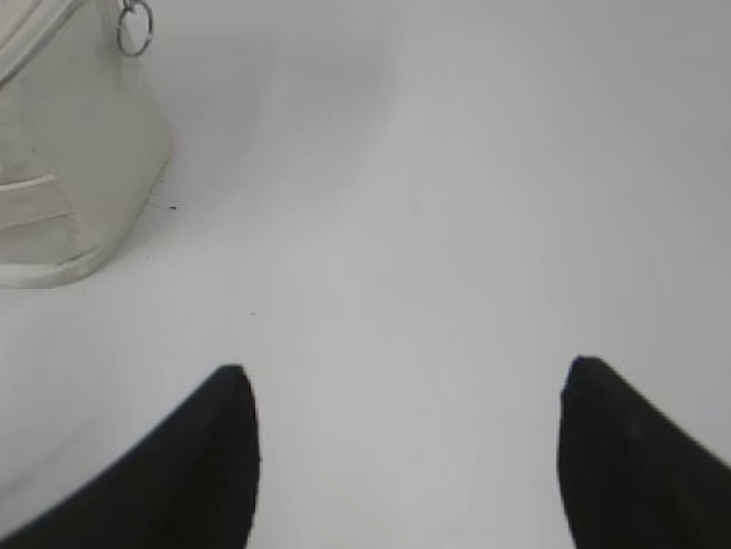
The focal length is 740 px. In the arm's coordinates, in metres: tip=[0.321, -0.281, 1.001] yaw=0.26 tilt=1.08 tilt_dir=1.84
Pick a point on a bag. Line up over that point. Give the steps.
Bag: pixel (49, 136)
Going straight down, the gripper lands: below the picture
Gap right in the picture ≈ -0.161 m
Gap up in the picture ≈ 0.206 m
Picture right, in the arm's axes = (cos(yaw), sin(yaw)) = (cos(0.26), sin(0.26)) = (0.966, 0.257)
Picture up, in the arm's axes = (-sin(yaw), cos(yaw)) = (-0.257, 0.966)
Move = gap right * picture right + gap up * picture up = -0.161 * (0.966, 0.257) + 0.206 * (-0.257, 0.966) = (-0.208, 0.158) m
New position = tip + move = (0.321, -0.281) + (-0.208, 0.158) = (0.113, -0.123) m
Distance to move = sqrt((-0.208)^2 + 0.158^2) = 0.261 m
Lined up before moving (within 0.02 m)? 0.261 >= 0.02, so no
